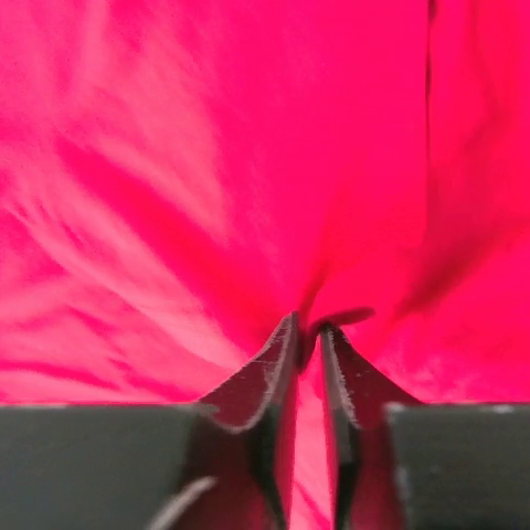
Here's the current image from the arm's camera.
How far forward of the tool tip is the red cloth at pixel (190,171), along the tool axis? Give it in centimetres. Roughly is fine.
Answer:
~5 centimetres.
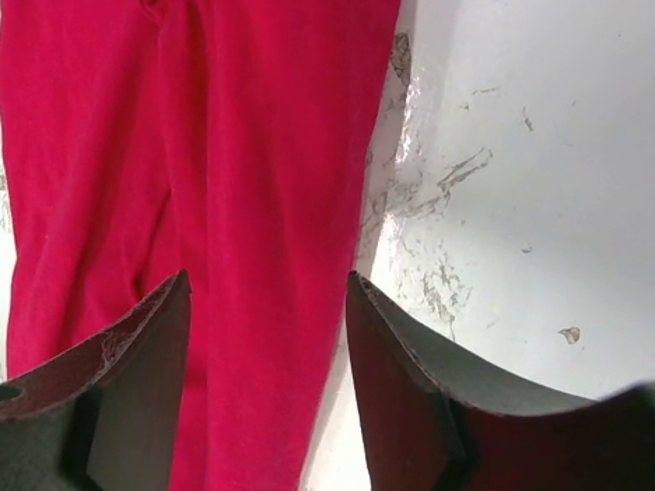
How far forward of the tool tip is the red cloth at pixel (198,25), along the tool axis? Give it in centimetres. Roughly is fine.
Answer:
~8 centimetres.
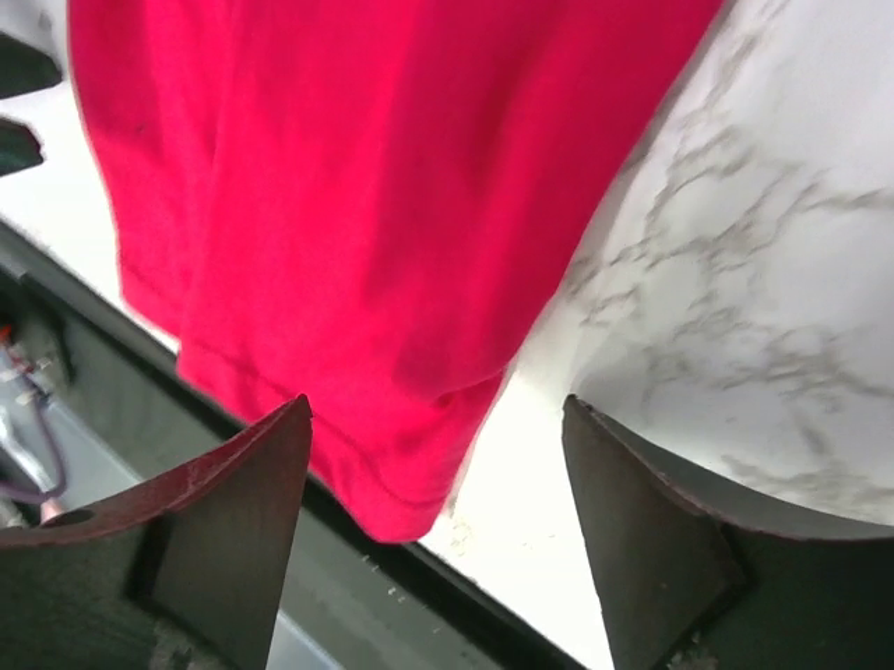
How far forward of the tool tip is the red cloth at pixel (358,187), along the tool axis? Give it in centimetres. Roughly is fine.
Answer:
~5 centimetres.
